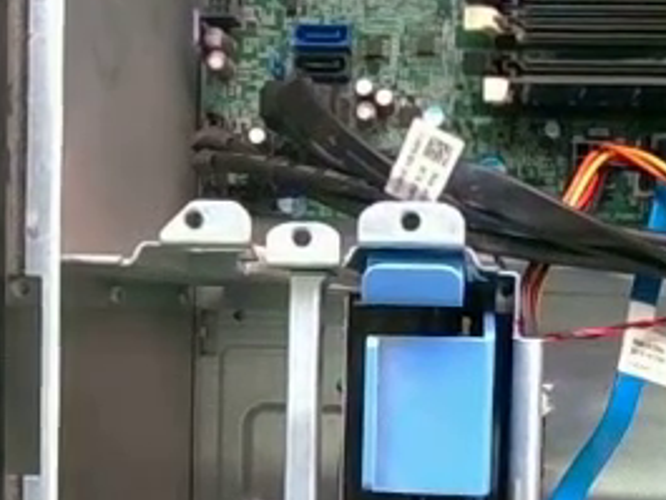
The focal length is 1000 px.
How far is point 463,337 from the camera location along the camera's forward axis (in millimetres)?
164

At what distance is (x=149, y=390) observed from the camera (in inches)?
11.06

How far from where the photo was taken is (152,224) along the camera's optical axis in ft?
0.907

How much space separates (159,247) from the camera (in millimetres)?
171

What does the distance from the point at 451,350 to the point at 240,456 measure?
174mm

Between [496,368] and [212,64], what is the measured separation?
17.1 cm

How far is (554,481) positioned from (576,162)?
0.098 metres

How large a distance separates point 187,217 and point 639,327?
135 mm

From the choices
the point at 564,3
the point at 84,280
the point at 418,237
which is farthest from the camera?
the point at 564,3

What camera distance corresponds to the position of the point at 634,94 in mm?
281

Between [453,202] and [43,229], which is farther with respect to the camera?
[453,202]

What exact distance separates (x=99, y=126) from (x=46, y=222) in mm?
83

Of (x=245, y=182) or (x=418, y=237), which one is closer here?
(x=418, y=237)

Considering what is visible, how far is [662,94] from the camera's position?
28.0 cm

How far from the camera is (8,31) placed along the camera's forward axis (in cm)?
16.3

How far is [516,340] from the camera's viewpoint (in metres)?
0.171

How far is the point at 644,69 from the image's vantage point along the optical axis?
0.932ft

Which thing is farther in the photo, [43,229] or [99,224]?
[99,224]

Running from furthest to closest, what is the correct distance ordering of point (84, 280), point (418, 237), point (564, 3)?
point (564, 3) → point (84, 280) → point (418, 237)

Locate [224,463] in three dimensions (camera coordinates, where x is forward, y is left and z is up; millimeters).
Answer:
(321, 35, -69)

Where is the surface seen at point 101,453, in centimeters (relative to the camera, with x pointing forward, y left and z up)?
(24.2, 5.6, -4.9)

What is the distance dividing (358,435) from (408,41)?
17.1cm

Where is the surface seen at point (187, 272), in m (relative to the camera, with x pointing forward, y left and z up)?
(0.192, 0.027, -0.005)
